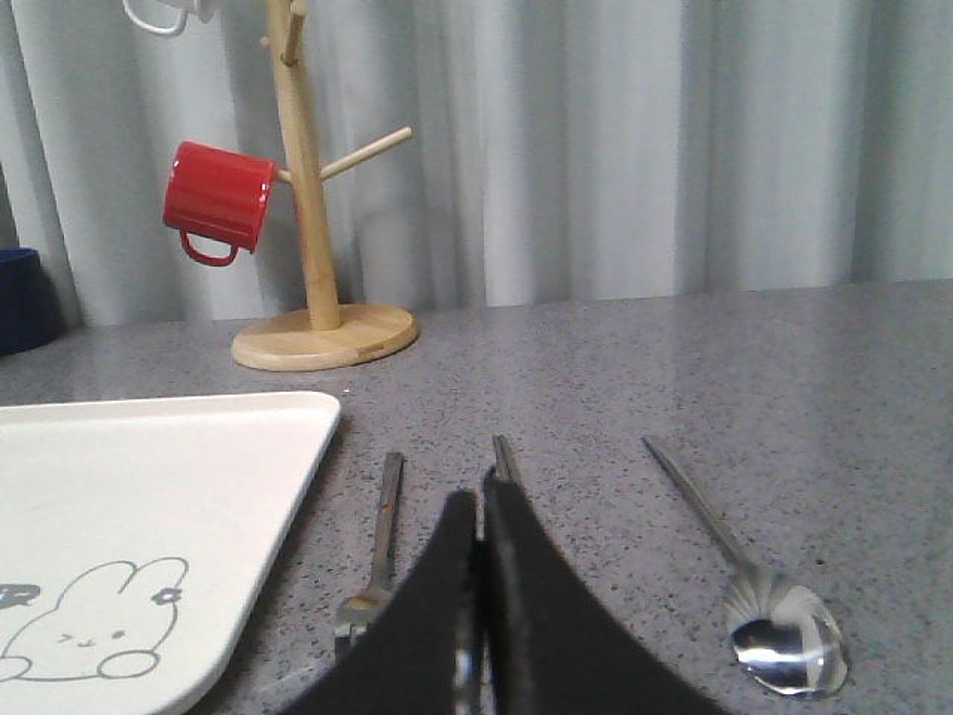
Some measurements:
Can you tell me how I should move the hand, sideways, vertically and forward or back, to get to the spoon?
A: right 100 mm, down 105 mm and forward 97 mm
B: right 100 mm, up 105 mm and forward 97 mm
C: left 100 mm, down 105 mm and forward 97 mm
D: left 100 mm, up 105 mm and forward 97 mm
A: right 100 mm, down 105 mm and forward 97 mm
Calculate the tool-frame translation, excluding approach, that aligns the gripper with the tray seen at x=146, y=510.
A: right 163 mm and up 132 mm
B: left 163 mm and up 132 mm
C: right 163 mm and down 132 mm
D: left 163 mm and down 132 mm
D: left 163 mm and down 132 mm
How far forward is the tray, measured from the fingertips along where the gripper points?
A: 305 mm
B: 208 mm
B: 208 mm
